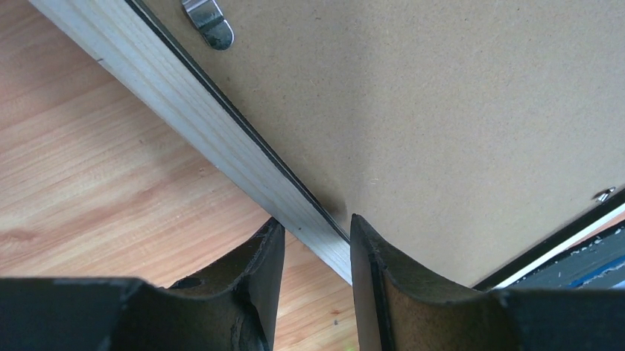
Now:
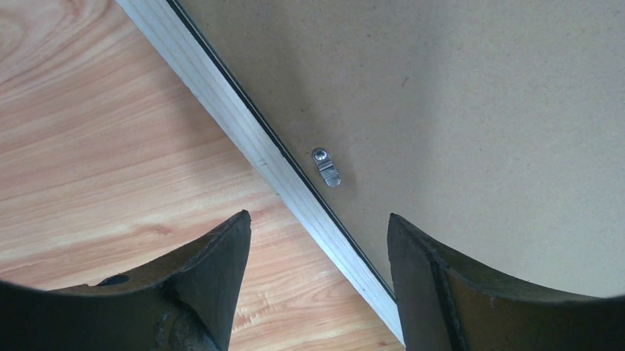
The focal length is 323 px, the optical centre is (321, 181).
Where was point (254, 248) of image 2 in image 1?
[156, 237]
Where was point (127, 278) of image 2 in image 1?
on the gripper
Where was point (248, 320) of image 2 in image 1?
hidden
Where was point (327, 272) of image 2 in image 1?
hidden
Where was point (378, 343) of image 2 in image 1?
[331, 312]
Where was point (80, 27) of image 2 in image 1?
out of view
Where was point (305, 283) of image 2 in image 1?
hidden
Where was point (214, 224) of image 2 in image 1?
[93, 216]
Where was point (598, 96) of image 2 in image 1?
out of view
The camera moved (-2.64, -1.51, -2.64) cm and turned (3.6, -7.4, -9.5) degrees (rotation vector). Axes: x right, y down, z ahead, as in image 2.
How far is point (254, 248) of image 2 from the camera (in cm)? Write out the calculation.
Match in image 1: (156, 237)
Lens distortion: small
Without the rotation = (156, 237) rotated by (-3.6, 7.4, 9.5) degrees = (196, 231)
Shift in x = 196 - 254 = -58 px
Pixels from centre = 196 - 321 = -125 px
Depth = (focal length * move right - pixels from centre * move ahead) / shift = (323 * (-2.64) - (-125) * (-2.64)) / (-58) = (-852.72 - 330) / (-58) = -1182.72 / (-58) = 20.4 cm
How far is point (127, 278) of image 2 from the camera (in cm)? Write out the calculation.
Match in image 1: it moves with the camera, so can't triangulate
Estimated depth ~ 7.4 cm
